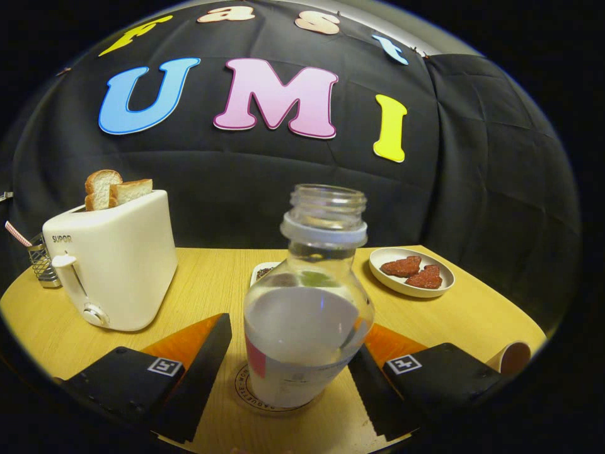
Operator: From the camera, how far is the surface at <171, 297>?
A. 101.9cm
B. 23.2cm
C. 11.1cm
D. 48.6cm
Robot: B
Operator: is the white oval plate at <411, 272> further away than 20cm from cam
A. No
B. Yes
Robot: B
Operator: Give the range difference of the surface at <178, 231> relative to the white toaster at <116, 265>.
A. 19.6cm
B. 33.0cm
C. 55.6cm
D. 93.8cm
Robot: B
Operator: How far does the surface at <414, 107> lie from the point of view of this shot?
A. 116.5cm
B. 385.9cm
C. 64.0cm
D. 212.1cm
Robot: C
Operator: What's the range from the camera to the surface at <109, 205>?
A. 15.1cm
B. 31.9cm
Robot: A
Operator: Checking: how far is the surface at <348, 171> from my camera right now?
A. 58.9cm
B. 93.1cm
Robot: A
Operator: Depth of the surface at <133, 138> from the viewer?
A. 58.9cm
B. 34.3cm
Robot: B
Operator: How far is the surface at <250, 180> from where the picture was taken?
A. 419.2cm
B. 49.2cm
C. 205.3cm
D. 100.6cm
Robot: B
